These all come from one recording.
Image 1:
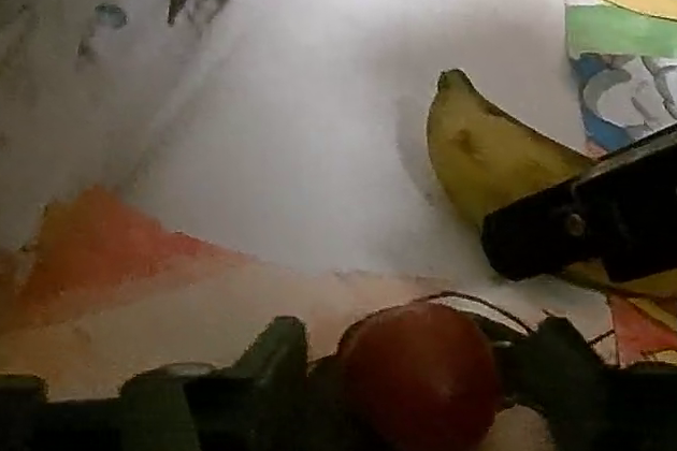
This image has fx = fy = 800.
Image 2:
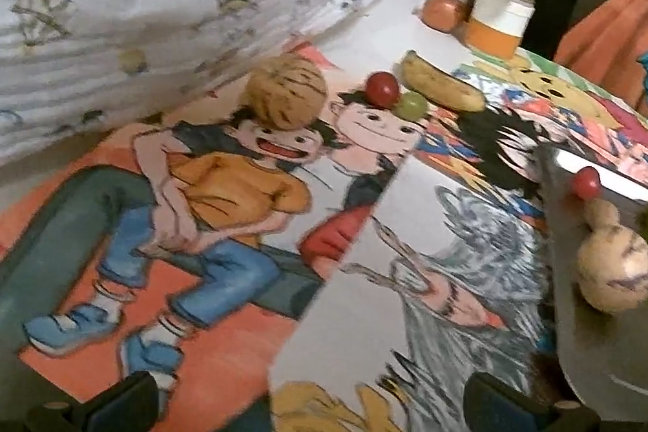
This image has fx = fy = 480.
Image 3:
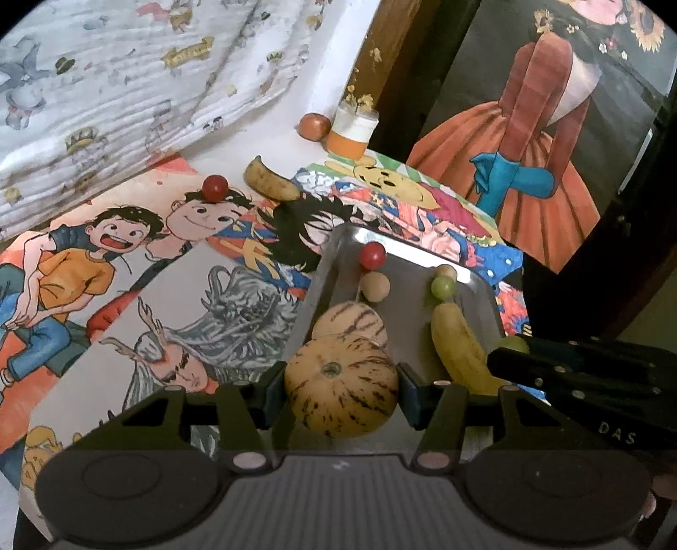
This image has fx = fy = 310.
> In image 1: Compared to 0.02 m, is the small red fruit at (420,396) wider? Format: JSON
{"value": true}
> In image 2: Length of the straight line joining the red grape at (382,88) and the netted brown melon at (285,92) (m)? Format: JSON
{"value_m": 0.116}
